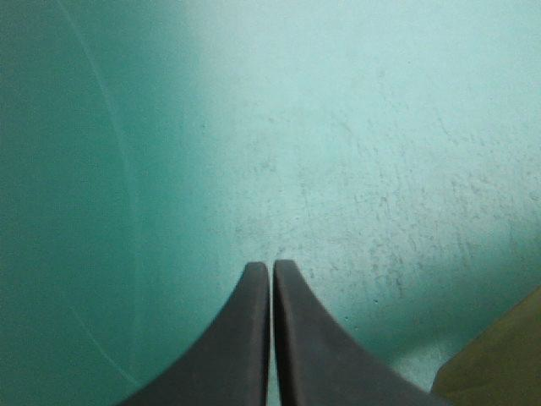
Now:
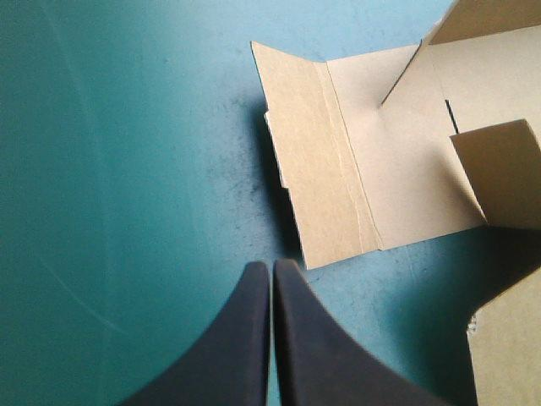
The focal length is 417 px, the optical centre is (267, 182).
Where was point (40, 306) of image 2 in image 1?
[67, 357]
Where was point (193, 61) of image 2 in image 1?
[229, 127]
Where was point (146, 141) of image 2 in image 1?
[181, 200]
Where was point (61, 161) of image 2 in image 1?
[100, 215]
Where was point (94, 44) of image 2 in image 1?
[140, 109]
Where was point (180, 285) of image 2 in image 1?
hidden
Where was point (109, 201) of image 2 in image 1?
[141, 256]
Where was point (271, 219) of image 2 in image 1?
hidden
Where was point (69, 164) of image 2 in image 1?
[108, 218]
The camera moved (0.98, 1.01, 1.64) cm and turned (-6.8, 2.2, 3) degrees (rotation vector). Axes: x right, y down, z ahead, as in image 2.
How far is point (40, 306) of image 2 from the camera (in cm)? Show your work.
Same point in image 1: (67, 357)
Lens distortion: small
Without the rotation = (67, 357) rotated by (6.8, -2.2, -3) degrees = (64, 314)
Parallax in x = 64 - 40 = 24 px
Pixels from centre = 64 - 267 = -203 px
Depth = (focal length * move right - pixels from centre * move ahead) / parallax = (417 * 0.98 - (-203) * 1.64) / 24 = (408.66 - (-332.92)) / 24 = 741.58 / 24 = 30.9 cm
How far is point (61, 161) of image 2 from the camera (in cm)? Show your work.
Same point in image 1: (100, 215)
Lens distortion: small
Without the rotation = (100, 215) rotated by (6.8, -2.2, -3) degrees = (82, 175)
Parallax in x = 82 - 61 = 21 px
Pixels from centre = 82 - 267 = -185 px
Depth = (focal length * move right - pixels from centre * move ahead) / parallax = (417 * 0.98 - (-185) * 1.64) / 21 = (408.66 - (-303.4)) / 21 = 712.06 / 21 = 33.9 cm
